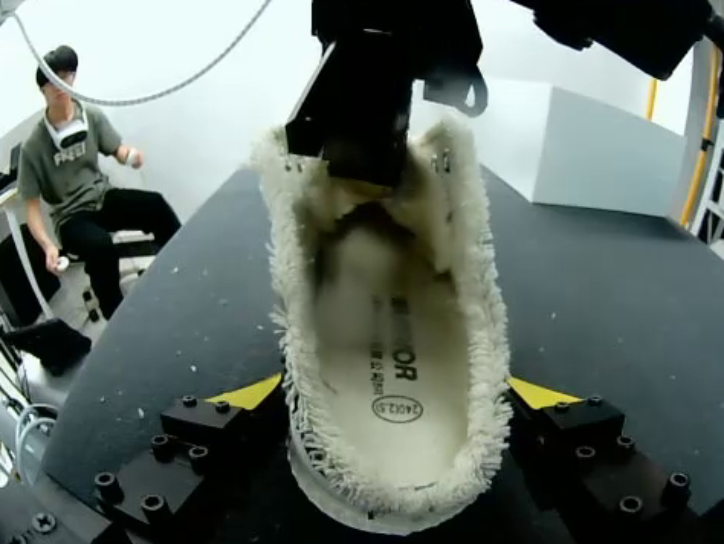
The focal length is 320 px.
**Question:** Depth estimate for the spot at (121, 346), please. I need it in cm. Reply in plain English.
**Answer:** By my estimate, the spot at (121, 346) is 15.0 centimetres from the camera.

**Question:** Tell me the distance between the camera and the spot at (246, 136). I need it in cm. Reply in plain English.
**Answer:** In camera coordinates, the spot at (246, 136) has a depth of 138.9 centimetres.

**Question:** Is the spot at (364, 431) or the spot at (660, 349) the nearer one? Reply in plain English.
**Answer:** Of the spot at (364, 431) and the spot at (660, 349), the shallower in depth is the spot at (364, 431).

**Question:** From the camera, how far is the spot at (222, 422), in cm? Reply in plain English.
**Answer:** The z-distance from the camera to the spot at (222, 422) is 7.1 centimetres.

**Question:** distance camera the spot at (399, 503)
I need it in cm. Reply in plain English.
**Answer:** The spot at (399, 503) has a depth from the camera of 6.9 centimetres.

